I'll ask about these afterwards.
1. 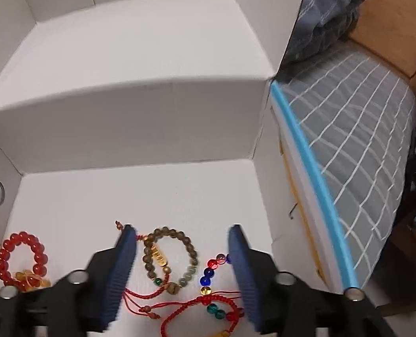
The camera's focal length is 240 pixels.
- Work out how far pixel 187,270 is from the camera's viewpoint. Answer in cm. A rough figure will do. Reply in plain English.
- I'd say 22 cm.
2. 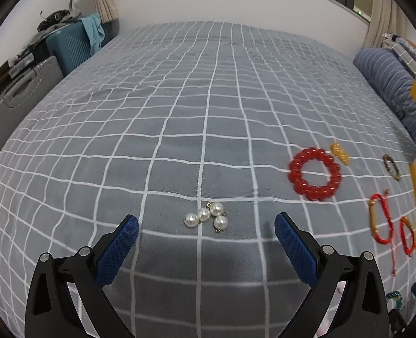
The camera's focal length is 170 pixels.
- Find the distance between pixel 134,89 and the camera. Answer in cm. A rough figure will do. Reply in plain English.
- I'd estimate 28 cm.
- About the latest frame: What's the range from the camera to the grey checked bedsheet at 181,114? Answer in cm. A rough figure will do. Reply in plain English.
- It's roughly 21 cm from the lens.
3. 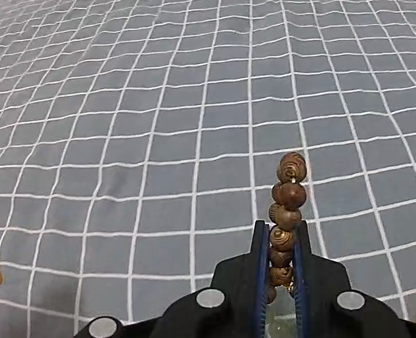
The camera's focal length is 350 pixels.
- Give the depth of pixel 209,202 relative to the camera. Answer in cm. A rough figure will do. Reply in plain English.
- Approximately 28 cm.
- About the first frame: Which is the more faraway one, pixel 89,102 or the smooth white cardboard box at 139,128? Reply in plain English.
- My answer is the smooth white cardboard box at 139,128.
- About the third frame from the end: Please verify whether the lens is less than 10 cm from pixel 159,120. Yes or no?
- No
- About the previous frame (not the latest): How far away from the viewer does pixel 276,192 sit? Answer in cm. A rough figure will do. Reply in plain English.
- Estimated at 14 cm.
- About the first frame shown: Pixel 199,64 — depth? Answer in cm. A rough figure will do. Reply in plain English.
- 21 cm, roughly.
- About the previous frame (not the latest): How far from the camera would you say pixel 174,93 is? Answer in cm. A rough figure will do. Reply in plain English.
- It's 26 cm away.
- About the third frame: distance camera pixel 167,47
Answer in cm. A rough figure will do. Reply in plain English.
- That's 44 cm.
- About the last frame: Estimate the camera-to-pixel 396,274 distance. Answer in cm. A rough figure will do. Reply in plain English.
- Maybe 22 cm.
